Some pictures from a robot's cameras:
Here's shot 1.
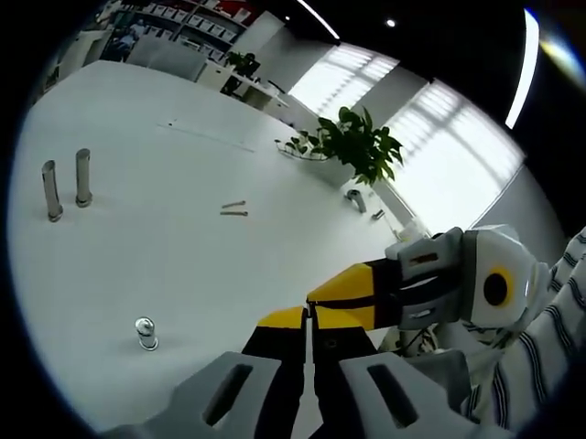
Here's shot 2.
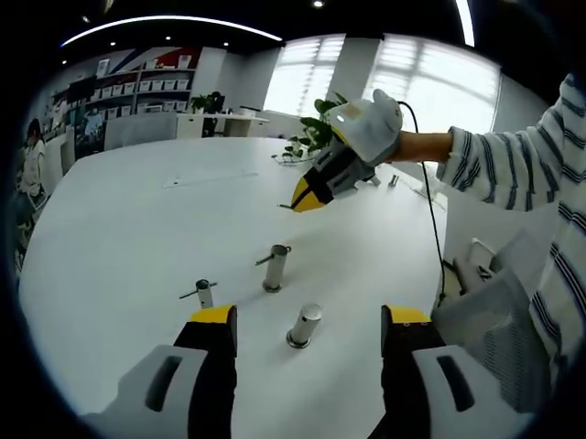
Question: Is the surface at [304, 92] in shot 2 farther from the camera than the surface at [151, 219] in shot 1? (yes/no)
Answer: Yes.

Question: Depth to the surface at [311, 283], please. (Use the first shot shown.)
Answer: 312 millimeters.

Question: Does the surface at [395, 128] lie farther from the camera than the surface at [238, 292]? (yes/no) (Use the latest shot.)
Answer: No.

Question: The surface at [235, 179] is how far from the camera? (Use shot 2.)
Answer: 506 millimeters.

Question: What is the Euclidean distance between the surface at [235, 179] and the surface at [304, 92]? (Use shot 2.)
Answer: 3200 millimeters.

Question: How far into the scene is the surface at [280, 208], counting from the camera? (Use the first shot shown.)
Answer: 406 millimeters.

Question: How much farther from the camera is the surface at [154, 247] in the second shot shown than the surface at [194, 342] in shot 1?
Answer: 97 millimeters.

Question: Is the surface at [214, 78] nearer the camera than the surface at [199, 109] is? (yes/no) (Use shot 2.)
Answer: No.

